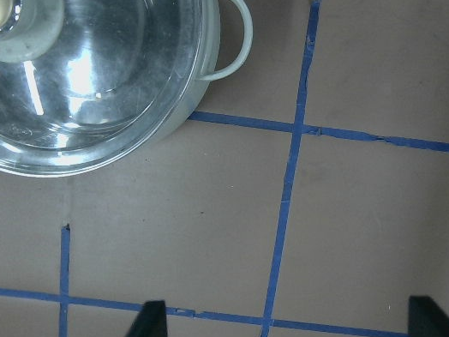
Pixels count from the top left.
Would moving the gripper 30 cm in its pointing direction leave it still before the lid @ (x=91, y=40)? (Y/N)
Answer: N
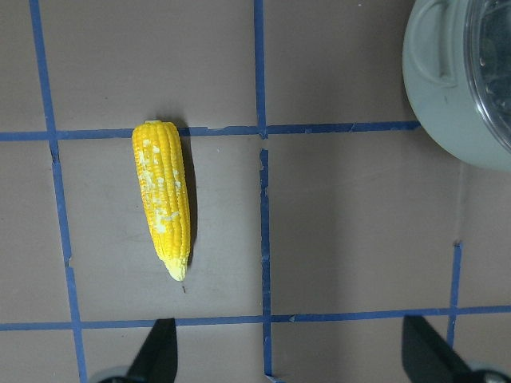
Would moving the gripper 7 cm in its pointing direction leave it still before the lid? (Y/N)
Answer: Y
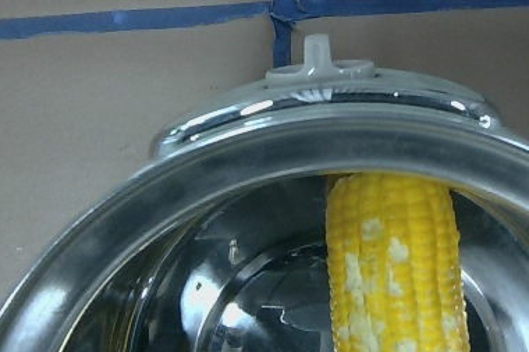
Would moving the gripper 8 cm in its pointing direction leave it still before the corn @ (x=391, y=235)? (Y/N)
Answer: N
